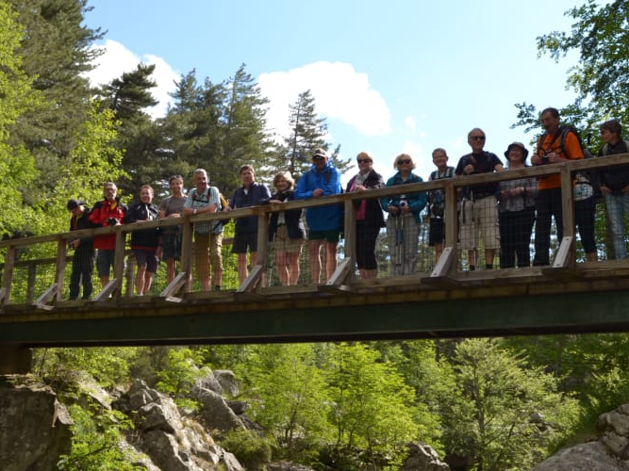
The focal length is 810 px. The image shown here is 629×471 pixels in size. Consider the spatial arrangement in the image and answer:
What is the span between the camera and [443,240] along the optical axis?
31.1ft

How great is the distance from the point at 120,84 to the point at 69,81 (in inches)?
257

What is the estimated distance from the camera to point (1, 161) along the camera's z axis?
2212cm

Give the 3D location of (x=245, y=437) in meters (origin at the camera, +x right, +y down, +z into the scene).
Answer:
(-1.90, 5.58, 22.25)

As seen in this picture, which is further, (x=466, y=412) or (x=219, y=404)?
(x=466, y=412)

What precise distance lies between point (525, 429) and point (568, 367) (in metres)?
14.1

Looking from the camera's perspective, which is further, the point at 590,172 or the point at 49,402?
the point at 49,402

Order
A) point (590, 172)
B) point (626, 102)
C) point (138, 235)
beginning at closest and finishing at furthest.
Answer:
point (590, 172), point (138, 235), point (626, 102)

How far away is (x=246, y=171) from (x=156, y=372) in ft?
60.7

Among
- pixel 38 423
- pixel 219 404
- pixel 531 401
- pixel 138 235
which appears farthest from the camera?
pixel 531 401

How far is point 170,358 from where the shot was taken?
1052 inches

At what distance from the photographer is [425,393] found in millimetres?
36245

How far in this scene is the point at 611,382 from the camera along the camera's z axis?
1968cm

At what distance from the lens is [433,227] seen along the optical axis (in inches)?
377

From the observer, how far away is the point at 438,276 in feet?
28.5

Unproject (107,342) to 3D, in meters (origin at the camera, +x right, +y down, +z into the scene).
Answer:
(-3.42, 1.77, 13.33)

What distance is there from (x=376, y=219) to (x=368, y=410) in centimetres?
1784

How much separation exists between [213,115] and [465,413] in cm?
2449

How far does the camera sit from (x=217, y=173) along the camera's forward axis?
46.6m

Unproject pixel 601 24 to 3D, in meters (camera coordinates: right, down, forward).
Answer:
(6.89, -5.09, 19.48)

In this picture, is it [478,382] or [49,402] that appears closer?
[49,402]

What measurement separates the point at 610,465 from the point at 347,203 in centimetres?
537

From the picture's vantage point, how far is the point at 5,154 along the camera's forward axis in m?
22.0
